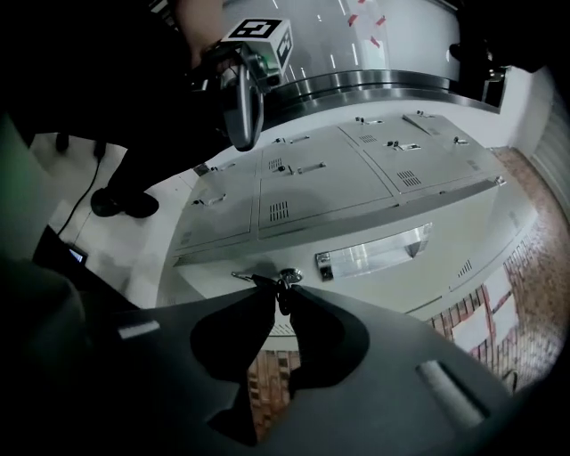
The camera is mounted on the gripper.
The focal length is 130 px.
**Is the point at column 282, row 207 less than 70 cm away from where the picture was taken?
[A] Yes [B] No**
A

**Is the point at column 175, row 188 less than 40 cm away from where the picture was taken?
[A] No [B] Yes**
A

**Is the point at column 198, row 188 less than 120 cm away from where the picture was taken?
[A] No [B] Yes**
B

**Is the point at column 296, row 129 less than 200 cm away from where the picture was taken?
[A] No [B] Yes**
B

**Is the point at column 314, row 172 less than 20 cm away from where the picture was taken?
[A] No [B] Yes**
A

**Is the point at column 229, row 192 less than 100 cm away from where the picture was taken?
[A] No [B] Yes**
B

**The point at column 301, row 131: more than 39 cm from the lens or not?
[A] No [B] Yes**
B

